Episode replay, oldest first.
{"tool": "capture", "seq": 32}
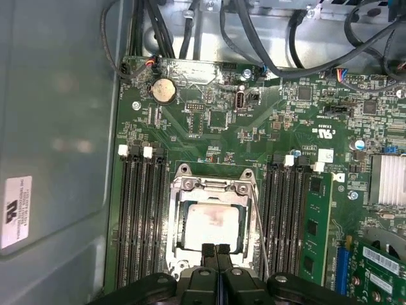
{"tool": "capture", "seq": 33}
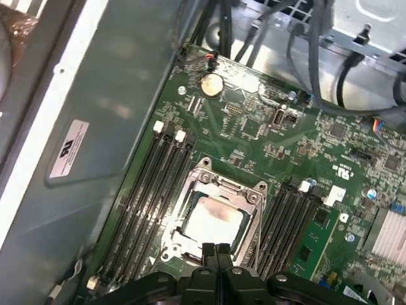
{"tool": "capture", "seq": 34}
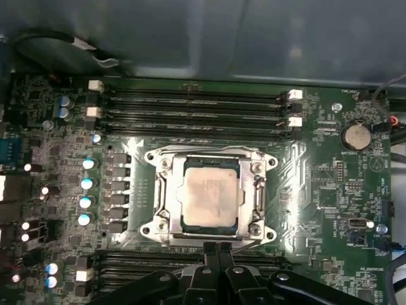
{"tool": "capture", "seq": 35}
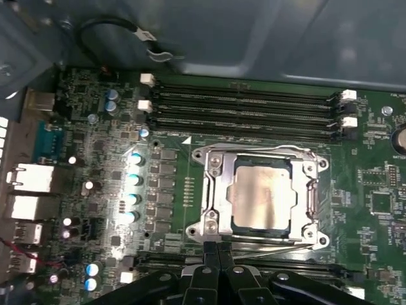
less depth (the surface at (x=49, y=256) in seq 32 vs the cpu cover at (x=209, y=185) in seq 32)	The surface at (x=49, y=256) in seq 32
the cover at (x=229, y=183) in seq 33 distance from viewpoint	23 cm
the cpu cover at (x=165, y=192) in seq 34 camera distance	19 cm
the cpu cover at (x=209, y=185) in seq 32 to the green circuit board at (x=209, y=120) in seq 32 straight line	6 cm
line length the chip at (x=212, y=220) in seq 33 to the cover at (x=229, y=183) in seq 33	4 cm
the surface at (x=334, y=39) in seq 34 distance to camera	14 cm
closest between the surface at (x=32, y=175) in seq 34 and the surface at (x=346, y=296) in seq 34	The surface at (x=346, y=296) in seq 34
